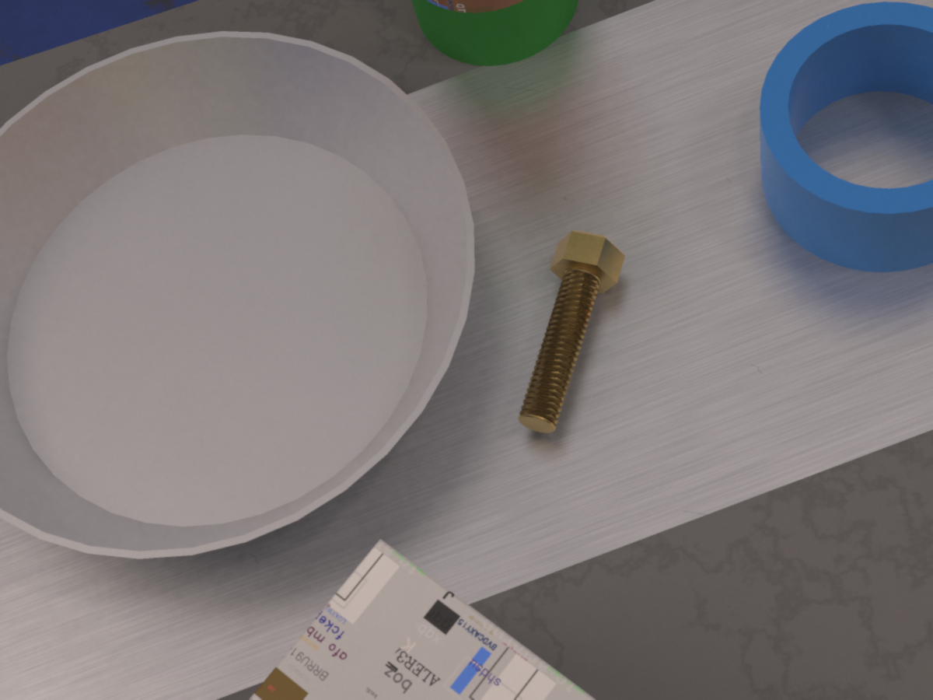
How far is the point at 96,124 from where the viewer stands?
2.448ft

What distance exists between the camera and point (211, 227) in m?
0.739

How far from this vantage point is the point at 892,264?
2.212 feet

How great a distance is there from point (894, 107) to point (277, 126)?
269mm

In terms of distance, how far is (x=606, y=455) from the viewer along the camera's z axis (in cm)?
66.7

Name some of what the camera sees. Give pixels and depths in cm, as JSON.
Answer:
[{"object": "pan", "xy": [218, 290], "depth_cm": 72.5}]

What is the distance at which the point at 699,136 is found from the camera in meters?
0.722

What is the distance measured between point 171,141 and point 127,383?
0.388 ft

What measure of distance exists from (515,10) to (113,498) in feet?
0.877

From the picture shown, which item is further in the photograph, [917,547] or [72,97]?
[72,97]

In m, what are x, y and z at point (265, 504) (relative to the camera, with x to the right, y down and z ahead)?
(-0.081, 0.062, 0.678)

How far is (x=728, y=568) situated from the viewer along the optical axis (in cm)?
63.9

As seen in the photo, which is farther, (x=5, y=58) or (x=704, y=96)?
(x=5, y=58)

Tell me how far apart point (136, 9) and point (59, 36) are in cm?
8.3

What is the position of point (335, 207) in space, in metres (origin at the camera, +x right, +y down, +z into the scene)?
(-0.057, -0.062, 0.733)

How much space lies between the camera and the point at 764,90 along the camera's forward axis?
26.37 inches

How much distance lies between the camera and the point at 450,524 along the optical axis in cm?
66.5

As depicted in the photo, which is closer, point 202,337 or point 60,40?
point 202,337
